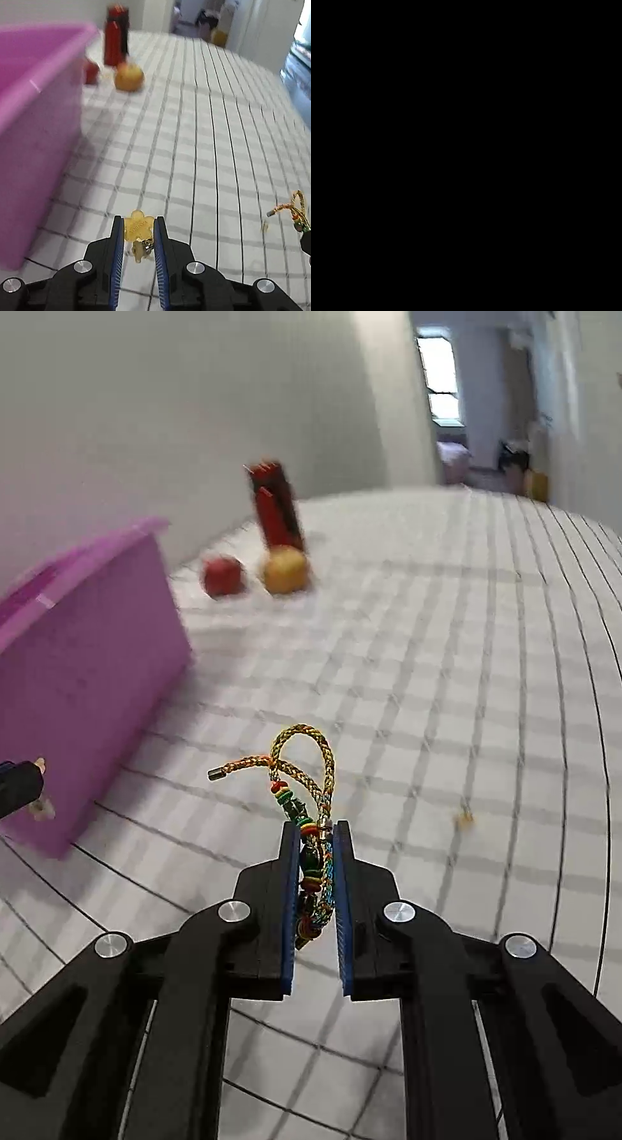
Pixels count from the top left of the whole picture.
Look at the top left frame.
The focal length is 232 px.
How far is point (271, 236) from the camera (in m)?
0.30
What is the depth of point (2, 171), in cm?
15.9
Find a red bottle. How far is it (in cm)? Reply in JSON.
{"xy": [115, 36], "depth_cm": 57.4}
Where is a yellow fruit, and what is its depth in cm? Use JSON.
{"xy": [129, 76], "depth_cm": 50.0}
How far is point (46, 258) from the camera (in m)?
0.25
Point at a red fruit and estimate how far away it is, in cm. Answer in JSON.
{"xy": [91, 72], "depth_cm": 51.2}
